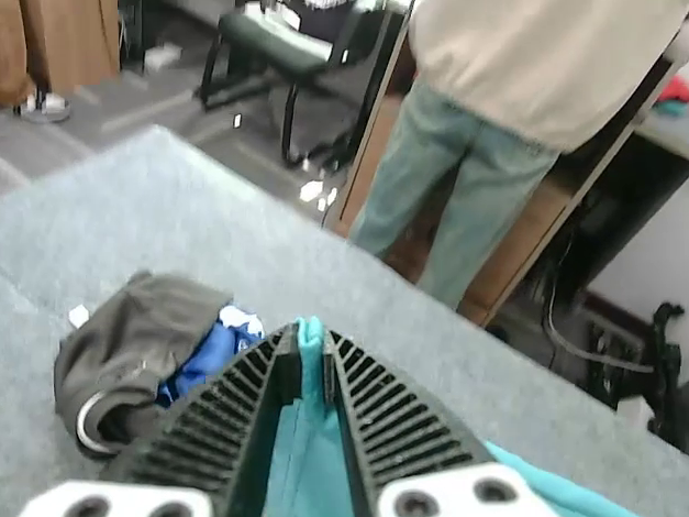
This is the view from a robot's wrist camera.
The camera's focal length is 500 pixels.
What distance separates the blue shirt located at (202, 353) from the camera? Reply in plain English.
The estimated depth of the blue shirt located at (202, 353) from the camera is 0.41 metres.
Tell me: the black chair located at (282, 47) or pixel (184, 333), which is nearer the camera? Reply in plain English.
In this photo, of the black chair located at (282, 47) and pixel (184, 333), the one closer to the camera is pixel (184, 333).
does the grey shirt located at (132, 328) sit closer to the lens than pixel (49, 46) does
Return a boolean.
true
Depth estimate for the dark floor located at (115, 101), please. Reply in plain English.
The depth of the dark floor located at (115, 101) is 2.09 metres.
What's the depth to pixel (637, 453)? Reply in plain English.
The photo places pixel (637, 453) at a depth of 0.57 metres.
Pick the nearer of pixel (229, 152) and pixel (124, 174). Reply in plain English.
Comparing pixel (229, 152) with pixel (124, 174), the nearer to the camera is pixel (124, 174).
